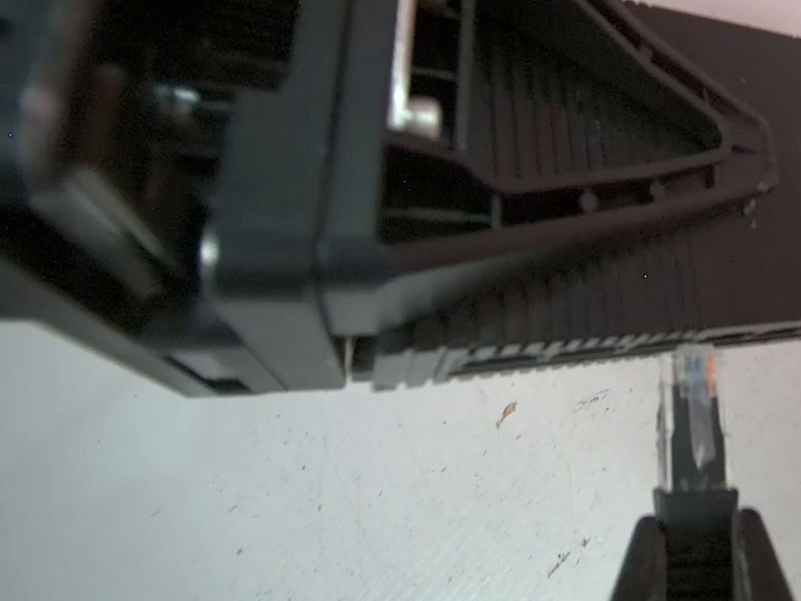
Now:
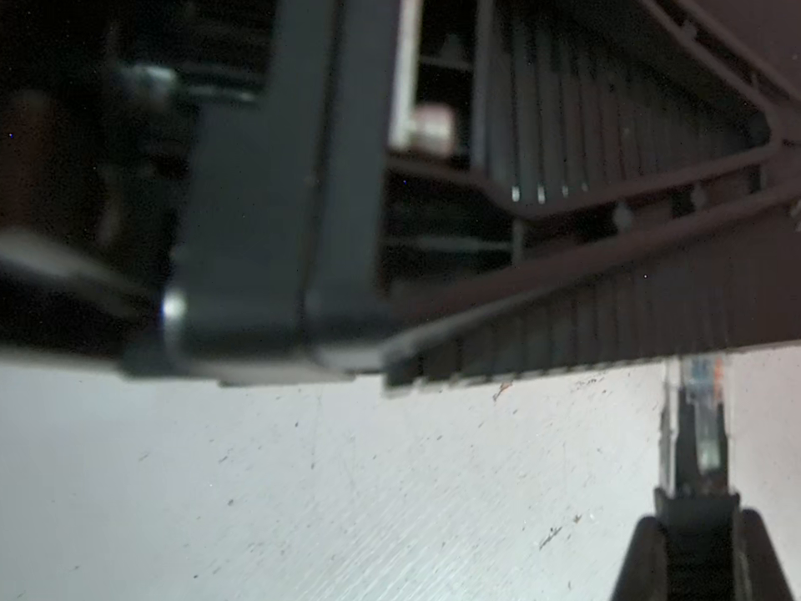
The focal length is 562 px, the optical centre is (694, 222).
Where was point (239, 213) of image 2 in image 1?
moved
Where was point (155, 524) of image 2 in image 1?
[165, 579]
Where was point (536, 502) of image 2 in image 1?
[542, 528]
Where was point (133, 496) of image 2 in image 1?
[145, 552]
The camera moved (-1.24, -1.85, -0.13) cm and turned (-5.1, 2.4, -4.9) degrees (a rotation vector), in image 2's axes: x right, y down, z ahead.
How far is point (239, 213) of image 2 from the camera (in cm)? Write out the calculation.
Same point in image 1: it moved, so can't triangulate
Depth by eye: about 4.6 cm
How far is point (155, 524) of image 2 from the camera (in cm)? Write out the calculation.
Same point in image 1: (165, 579)
Lens distortion: small, but non-square pixels can throw off triangulation
Depth by eye: about 21.8 cm
